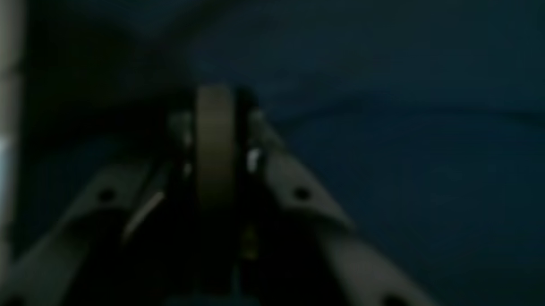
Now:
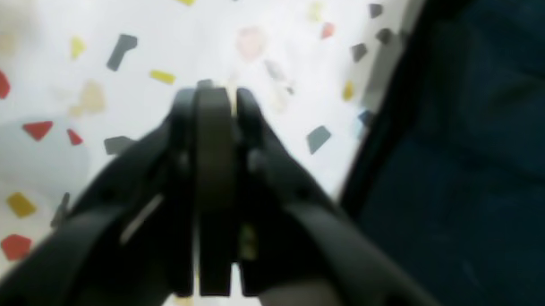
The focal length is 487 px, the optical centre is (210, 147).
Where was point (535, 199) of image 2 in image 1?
[305, 127]
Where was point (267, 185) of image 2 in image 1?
on the gripper
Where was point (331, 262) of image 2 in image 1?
on the gripper
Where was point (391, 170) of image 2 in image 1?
[67, 155]
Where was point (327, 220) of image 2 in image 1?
on the gripper
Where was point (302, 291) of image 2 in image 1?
on the gripper
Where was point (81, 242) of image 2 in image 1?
on the gripper
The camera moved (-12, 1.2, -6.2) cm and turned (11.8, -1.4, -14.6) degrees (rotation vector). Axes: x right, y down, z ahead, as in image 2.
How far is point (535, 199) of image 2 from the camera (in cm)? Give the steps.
Match in image 1: (305, 127)
Lens distortion: small
Without the rotation = (305, 127) rotated by (-11.8, 1.4, 14.6) degrees = (308, 254)
Parallax in x = 308 - 535 = -227 px
Pixels from centre = 308 - 210 = 98 px
Depth = (focal length × move right - pixels from centre × move ahead) / parallax = (487 × (-12) - 98 × (-6.2)) / (-227) = (-5844 - (-607.6)) / (-227) = -5236.4 / (-227) = 23.1 cm
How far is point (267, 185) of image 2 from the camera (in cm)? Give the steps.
Match in image 1: it moves with the camera, so can't triangulate
Estimated depth ≈ 9.0 cm
